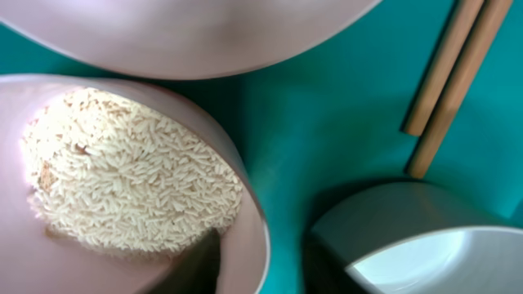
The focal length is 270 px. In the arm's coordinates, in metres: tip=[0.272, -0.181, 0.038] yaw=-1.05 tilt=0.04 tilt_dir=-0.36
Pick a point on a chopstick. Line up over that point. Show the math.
Chopstick: at (491, 17)
Going straight down, the gripper lands at: (258, 178)
Offset right in the image ≈ 0.089 m
Offset up in the image ≈ 0.073 m
Image right, in the arm's axes = (cos(yaw), sin(yaw)) = (cos(-1.05), sin(-1.05)) = (0.498, -0.867)
Image up, in the arm's axes = (-sin(yaw), cos(yaw)) = (0.867, 0.498)
Move = offset right * image right + offset up * image up = 0.089 * (0.498, -0.867) + 0.073 * (0.867, 0.498) = (0.108, -0.041) m
Target = tip + move = (0.272, -0.181) + (0.108, -0.041) = (0.380, -0.222) m
Distance to move = sqrt(0.108^2 + (-0.041)^2) = 0.116 m
Already lined up (within 0.02 m)? 0.116 >= 0.02, so no
